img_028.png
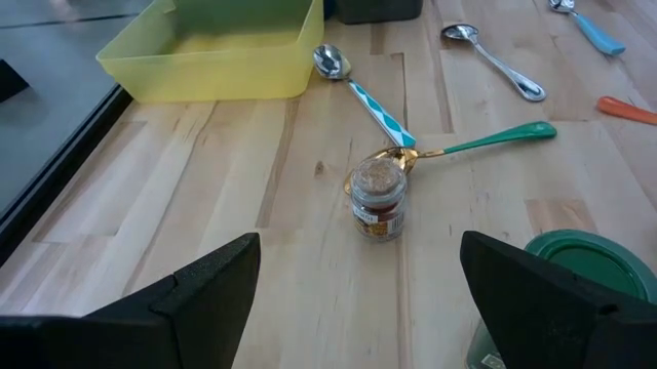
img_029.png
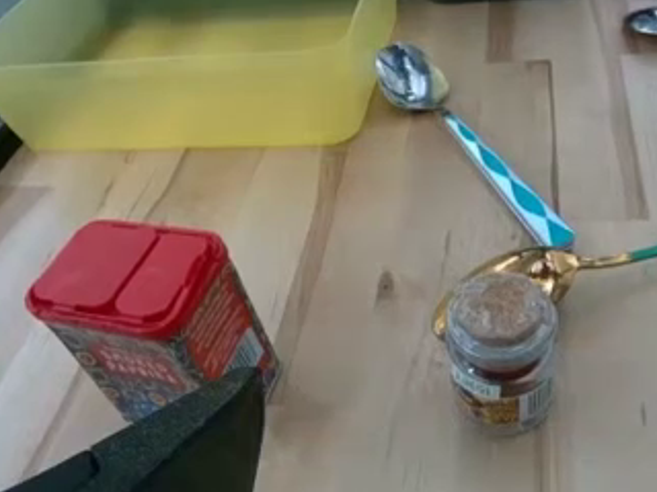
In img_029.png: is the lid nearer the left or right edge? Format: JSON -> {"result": "left"}
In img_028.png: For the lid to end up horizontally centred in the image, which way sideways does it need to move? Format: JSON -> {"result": "left"}
